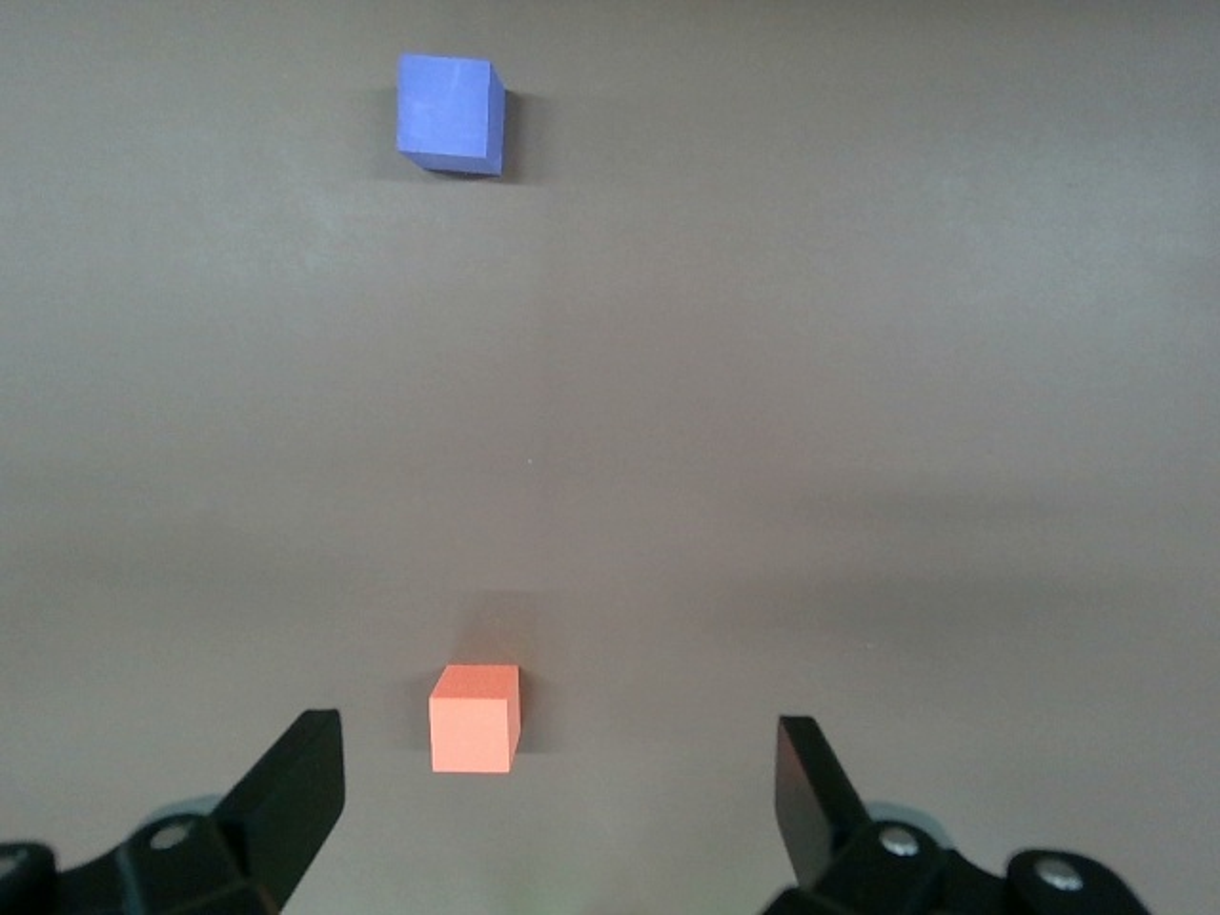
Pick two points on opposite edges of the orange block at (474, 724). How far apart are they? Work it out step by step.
True size ≈ 8.1 cm
Edges: (474, 666), (474, 771)
Apparent size = 771 − 666 = 105 px
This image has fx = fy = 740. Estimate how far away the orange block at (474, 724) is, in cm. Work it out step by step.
Depth = focal length × true size ÷ apparent size = 740 × 8.1 ÷ 105 = 57.1 cm
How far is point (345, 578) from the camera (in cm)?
60.3
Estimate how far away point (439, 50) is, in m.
0.53
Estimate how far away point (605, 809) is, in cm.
64.2
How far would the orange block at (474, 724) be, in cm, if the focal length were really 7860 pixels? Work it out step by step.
Depth = focal length × true size ÷ apparent size = 7860 × 8.1 ÷ 105 = 606.3 cm
